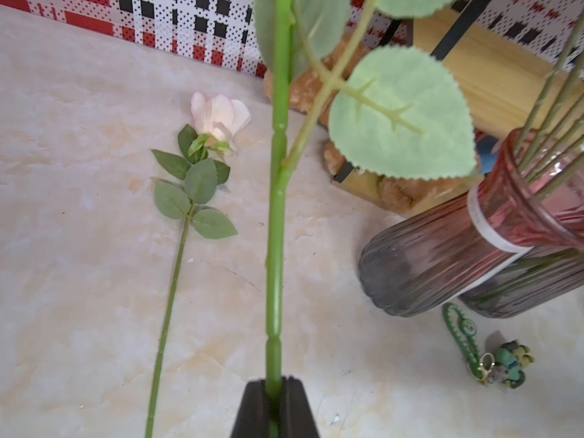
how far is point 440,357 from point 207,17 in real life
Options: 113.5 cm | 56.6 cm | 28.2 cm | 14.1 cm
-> 56.6 cm
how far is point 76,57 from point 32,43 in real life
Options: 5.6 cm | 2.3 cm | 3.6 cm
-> 5.6 cm
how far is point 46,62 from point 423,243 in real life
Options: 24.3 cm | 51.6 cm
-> 51.6 cm
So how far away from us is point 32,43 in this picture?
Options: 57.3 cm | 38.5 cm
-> 38.5 cm
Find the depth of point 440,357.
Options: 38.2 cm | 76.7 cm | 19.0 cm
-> 38.2 cm
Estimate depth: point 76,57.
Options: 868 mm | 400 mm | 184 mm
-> 400 mm
